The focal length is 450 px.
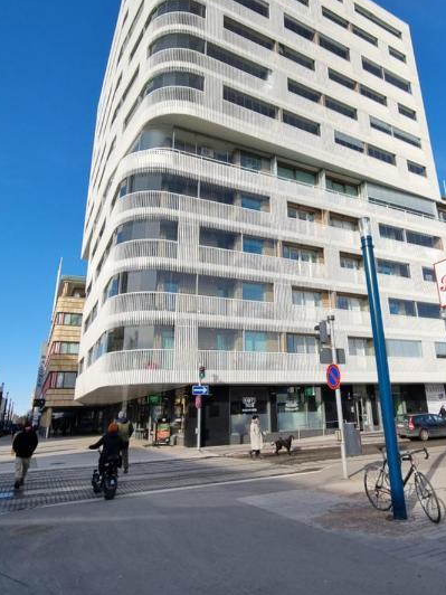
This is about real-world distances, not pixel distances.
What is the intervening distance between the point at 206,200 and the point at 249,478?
17.8 meters

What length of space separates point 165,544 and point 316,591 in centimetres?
286

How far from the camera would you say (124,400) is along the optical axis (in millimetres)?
37779

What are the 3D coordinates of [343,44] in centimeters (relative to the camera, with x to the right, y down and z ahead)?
(1048, -2202, 3683)

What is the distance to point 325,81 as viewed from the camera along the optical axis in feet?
112

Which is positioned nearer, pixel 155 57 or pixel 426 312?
pixel 155 57

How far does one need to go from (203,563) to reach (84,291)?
58.3 meters

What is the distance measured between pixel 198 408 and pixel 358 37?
118 ft

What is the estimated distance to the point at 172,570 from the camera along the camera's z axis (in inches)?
219

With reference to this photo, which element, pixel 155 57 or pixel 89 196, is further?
pixel 89 196

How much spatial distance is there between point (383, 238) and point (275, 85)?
1411 cm

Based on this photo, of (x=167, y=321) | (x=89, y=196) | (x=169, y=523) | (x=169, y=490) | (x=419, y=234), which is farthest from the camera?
(x=89, y=196)

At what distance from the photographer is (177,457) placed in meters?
20.2

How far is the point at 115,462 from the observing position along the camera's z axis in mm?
11171

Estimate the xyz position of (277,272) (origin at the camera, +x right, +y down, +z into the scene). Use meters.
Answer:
(3.61, -1.68, 28.60)

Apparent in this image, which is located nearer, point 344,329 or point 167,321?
point 167,321

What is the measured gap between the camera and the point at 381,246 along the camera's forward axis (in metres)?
33.3

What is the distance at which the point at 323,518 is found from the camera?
7.66 metres

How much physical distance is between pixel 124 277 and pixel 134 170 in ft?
21.4

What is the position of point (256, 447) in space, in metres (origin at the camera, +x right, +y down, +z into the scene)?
(1.55, 6.50, 19.81)

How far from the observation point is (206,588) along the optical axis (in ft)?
16.0

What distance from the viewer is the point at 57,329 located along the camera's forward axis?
5737 cm

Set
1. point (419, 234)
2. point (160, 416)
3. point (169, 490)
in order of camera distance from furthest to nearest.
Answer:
point (419, 234)
point (160, 416)
point (169, 490)
